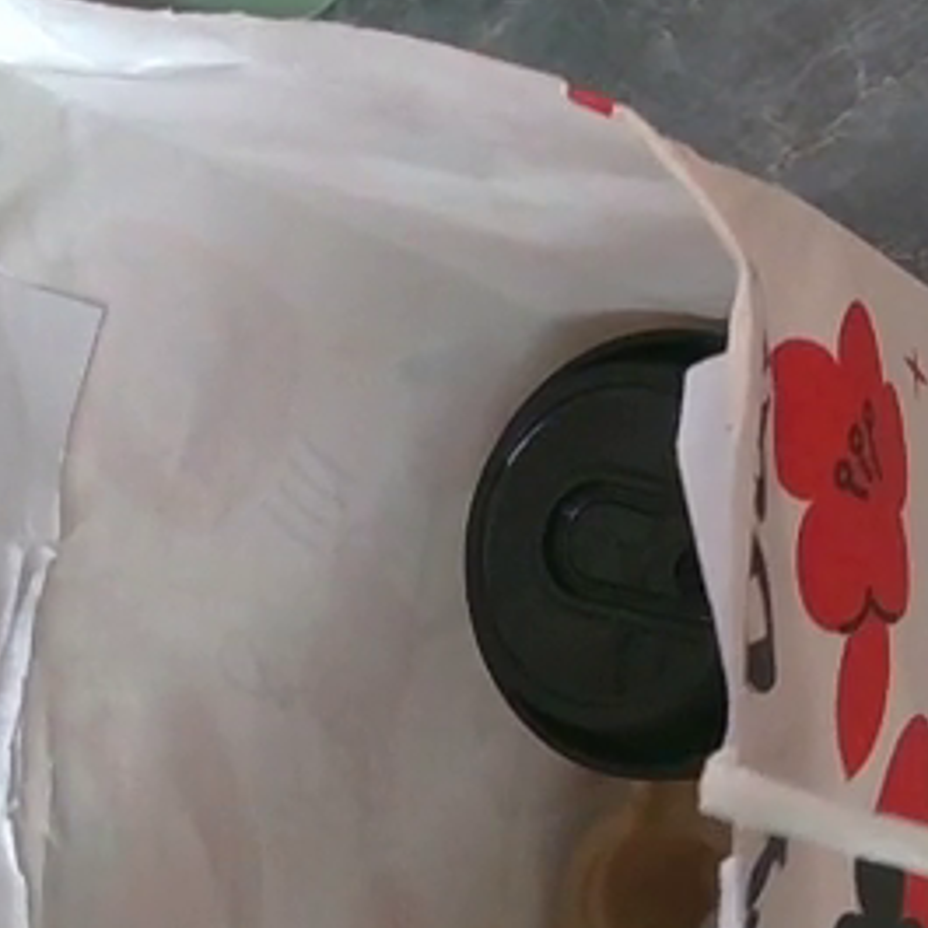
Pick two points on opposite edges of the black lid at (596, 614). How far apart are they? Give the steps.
Real size ~ 8.1 cm
Edge pixels: (591, 356), (599, 769)
Apparent size = sqrt((599 - 591)**2 + (769 - 356)**2) = 413 px
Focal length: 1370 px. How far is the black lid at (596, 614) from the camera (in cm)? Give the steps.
Depth = focal length * real size / apparent size = 1370 * 8.1 / 413 = 26.9 cm
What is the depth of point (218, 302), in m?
0.222
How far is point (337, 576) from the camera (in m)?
0.268
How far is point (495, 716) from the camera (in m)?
0.320
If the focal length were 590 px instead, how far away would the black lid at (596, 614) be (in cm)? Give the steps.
Depth = focal length * real size / apparent size = 590 * 8.1 / 413 = 11.6 cm
